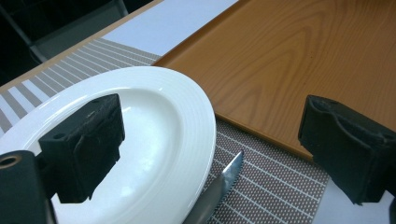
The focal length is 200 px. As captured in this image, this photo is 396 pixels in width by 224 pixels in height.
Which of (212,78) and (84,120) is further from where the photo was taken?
(212,78)

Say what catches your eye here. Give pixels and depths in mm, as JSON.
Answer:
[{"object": "knife blade", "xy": [219, 186], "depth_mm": 155}]

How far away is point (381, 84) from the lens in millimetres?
188

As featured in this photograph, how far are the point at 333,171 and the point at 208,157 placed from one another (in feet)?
0.253

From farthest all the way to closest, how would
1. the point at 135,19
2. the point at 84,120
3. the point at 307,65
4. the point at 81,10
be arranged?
the point at 81,10, the point at 135,19, the point at 307,65, the point at 84,120

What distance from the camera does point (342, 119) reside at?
7.1cm

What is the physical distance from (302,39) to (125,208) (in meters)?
0.276

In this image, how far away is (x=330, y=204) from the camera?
0.432ft

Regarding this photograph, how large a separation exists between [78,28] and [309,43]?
1893 millimetres

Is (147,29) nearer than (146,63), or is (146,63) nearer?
(146,63)

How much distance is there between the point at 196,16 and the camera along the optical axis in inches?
15.77

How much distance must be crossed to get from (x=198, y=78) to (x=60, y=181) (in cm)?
20.2

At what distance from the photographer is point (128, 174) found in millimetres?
173

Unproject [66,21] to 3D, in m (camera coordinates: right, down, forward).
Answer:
(-1.071, -0.737, 1.639)

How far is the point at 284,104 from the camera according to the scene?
0.194 meters

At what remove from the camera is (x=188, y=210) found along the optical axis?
0.117 m

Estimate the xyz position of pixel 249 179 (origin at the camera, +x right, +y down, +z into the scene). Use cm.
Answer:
(4.0, 5.2, 15.5)

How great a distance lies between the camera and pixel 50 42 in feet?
4.899
